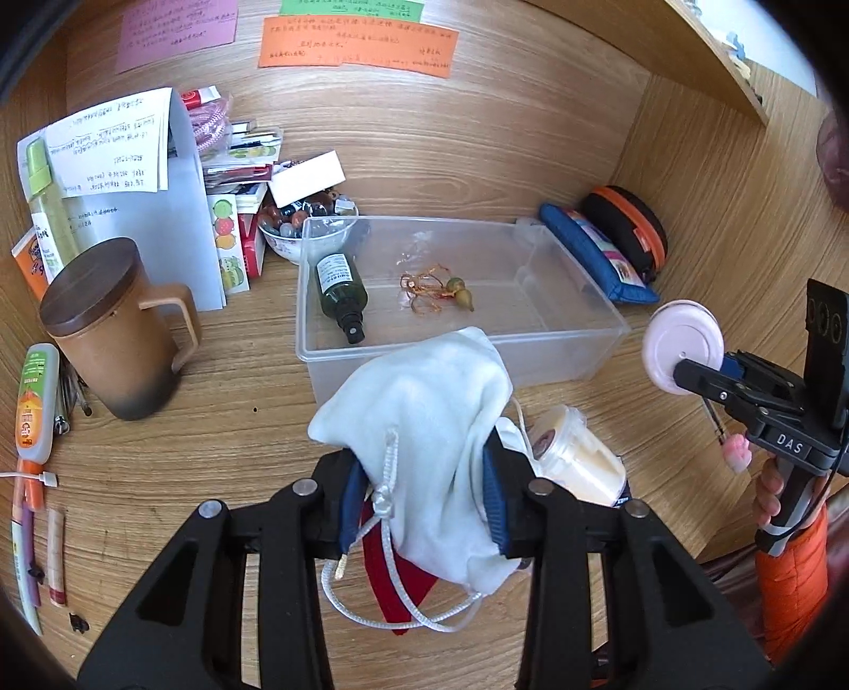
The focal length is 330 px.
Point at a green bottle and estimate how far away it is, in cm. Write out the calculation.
Pixel: (337, 276)
Endpoints: (320, 303), (367, 294)
Span in the image = √((367 - 320)² + (303 - 294)²) = 48 px
True span ≈ 4.0 cm
Depth = focal length × true span / span in the image = 330 × 4.0 / 48 = 27.5 cm
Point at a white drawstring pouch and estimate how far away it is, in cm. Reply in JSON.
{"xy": [417, 413], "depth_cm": 10.1}
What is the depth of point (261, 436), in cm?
20.4
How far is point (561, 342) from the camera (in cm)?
22.4
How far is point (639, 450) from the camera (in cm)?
24.9
